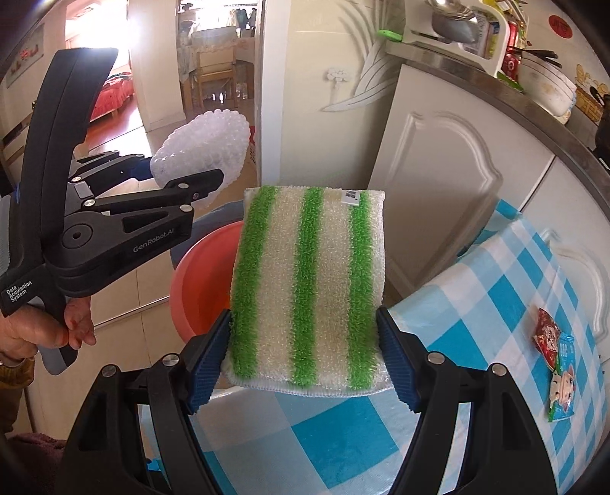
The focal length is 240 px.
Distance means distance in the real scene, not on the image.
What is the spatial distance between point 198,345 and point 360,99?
0.67 meters

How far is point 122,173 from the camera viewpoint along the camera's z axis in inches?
5.06

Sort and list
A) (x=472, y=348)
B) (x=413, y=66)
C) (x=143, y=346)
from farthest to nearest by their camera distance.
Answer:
(x=143, y=346), (x=413, y=66), (x=472, y=348)

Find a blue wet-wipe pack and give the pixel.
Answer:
(564,384)

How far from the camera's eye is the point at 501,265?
21.6cm

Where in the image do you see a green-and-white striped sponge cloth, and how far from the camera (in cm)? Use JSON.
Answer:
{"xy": [309, 286], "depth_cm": 11.7}

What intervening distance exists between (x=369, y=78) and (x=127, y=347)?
1158 millimetres

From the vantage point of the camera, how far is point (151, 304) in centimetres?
72.8

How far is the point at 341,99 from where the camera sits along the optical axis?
52.4cm

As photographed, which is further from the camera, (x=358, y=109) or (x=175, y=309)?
(x=358, y=109)

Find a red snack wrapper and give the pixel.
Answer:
(545, 335)

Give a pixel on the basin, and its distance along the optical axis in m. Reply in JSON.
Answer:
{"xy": [202, 281], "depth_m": 0.319}

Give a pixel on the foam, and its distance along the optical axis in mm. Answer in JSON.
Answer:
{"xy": [202, 152], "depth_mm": 146}

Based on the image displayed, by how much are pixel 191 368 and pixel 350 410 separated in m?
0.11

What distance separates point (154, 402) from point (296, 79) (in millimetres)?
586

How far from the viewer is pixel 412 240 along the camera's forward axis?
0.61m

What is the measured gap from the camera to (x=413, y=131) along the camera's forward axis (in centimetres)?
47.1

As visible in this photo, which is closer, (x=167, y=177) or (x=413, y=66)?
(x=167, y=177)

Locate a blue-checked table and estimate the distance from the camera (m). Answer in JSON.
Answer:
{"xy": [496, 304], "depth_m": 0.183}

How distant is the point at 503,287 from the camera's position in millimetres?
196

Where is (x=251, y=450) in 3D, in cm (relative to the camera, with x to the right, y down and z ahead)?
(-3.5, 12.6, 10.6)

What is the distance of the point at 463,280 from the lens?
0.652 ft

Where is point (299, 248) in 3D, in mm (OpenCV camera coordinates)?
(-4, -2, 129)
